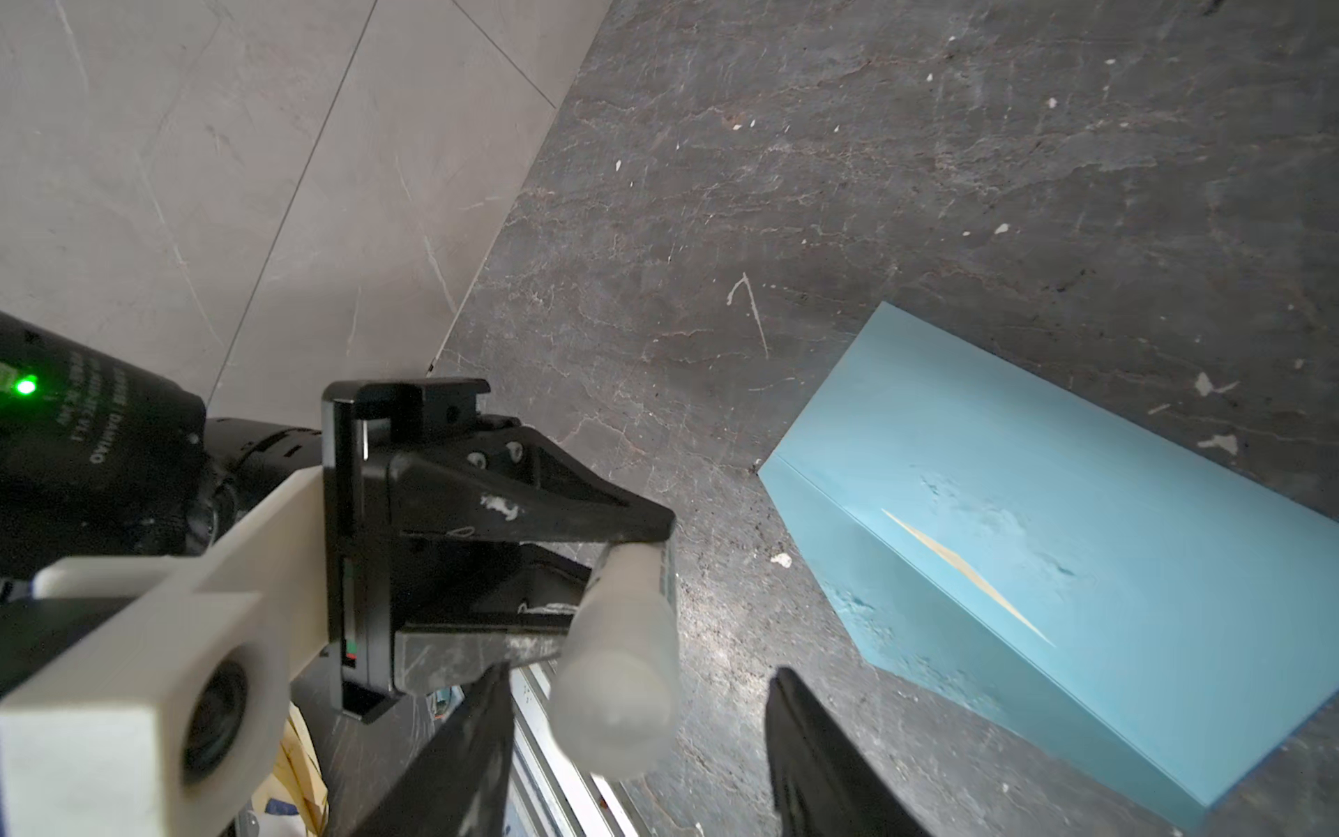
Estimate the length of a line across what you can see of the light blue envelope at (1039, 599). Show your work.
Real span ≈ 14.2 cm
Edges: (979, 713), (1132, 424)
Span in the image = √((1132 - 979)² + (713 - 424)²) = 327 px
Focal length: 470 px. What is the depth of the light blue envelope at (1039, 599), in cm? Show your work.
Depth = focal length × real span / span in the image = 470 × 14.2 / 327 = 20.4 cm
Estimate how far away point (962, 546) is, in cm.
24.3
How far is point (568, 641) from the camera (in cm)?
10.1
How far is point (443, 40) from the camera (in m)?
0.526
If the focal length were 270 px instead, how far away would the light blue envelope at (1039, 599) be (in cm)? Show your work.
Depth = focal length × real span / span in the image = 270 × 14.2 / 327 = 11.7 cm
